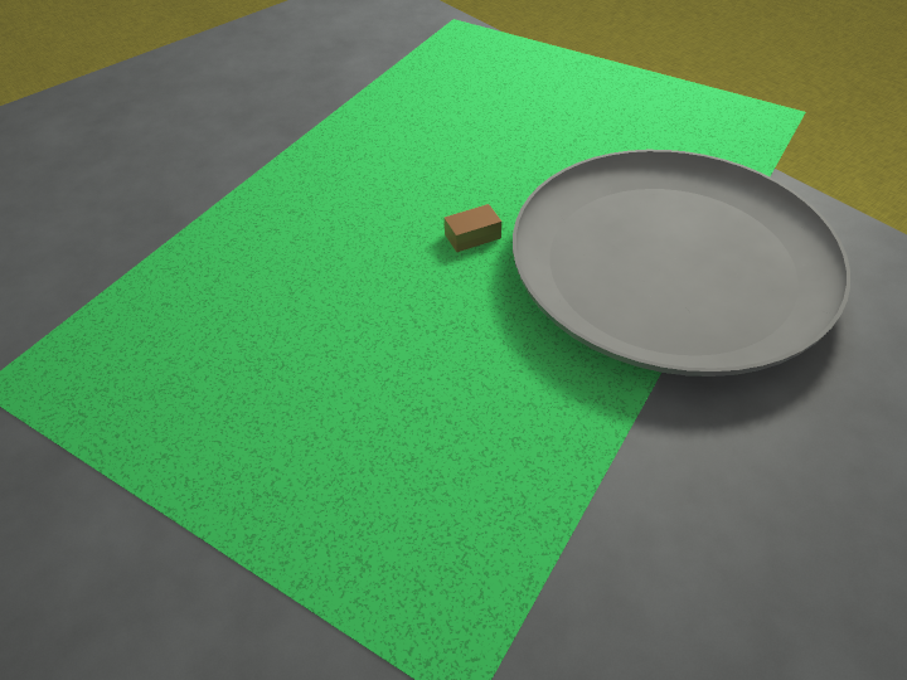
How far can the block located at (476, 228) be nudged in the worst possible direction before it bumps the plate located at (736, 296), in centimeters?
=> About 1.3 cm.
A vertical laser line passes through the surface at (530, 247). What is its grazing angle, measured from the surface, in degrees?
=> About 65 degrees.
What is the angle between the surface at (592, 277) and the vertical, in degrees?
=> About 90 degrees.
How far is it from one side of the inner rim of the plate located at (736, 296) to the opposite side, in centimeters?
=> About 24.8 cm.
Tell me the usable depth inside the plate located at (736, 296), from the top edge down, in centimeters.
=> About 2.0 cm.
